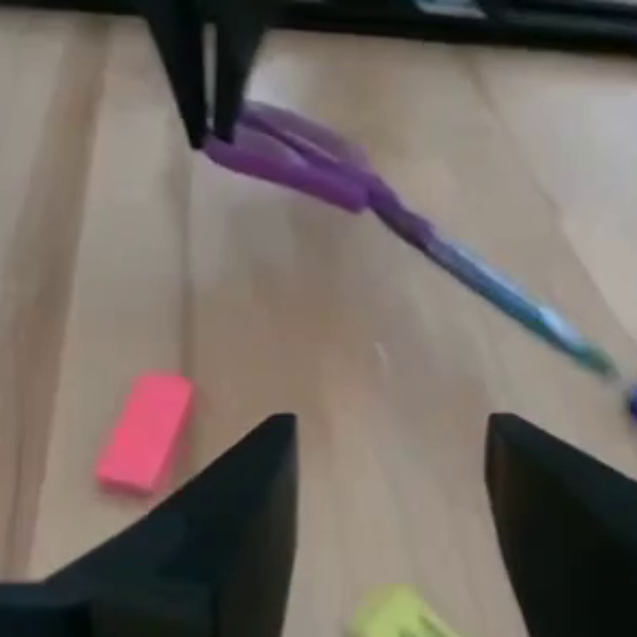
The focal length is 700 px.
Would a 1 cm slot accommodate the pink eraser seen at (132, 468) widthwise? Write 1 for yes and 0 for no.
0
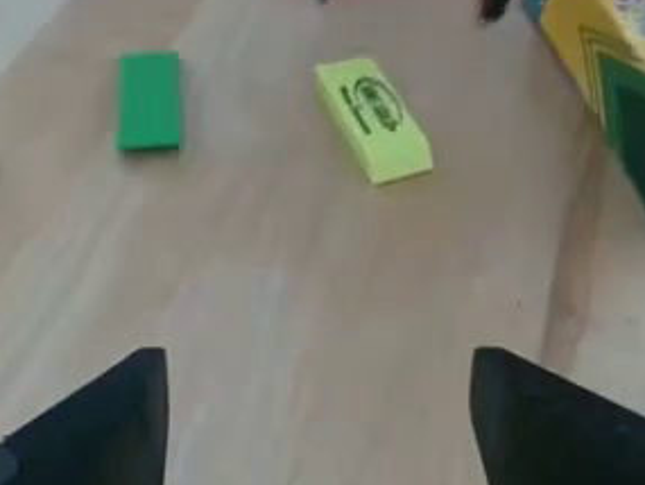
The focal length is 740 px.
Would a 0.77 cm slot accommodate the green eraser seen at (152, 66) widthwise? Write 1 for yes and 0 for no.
0
